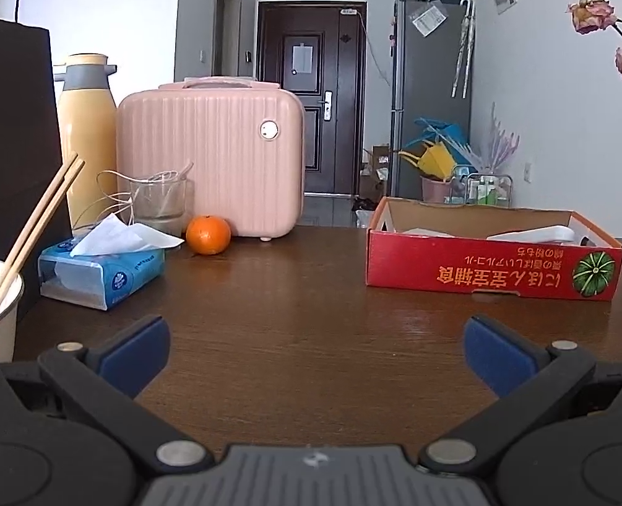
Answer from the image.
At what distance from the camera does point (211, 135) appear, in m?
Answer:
0.67
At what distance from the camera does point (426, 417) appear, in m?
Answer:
0.32
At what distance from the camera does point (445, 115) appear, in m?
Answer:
3.07
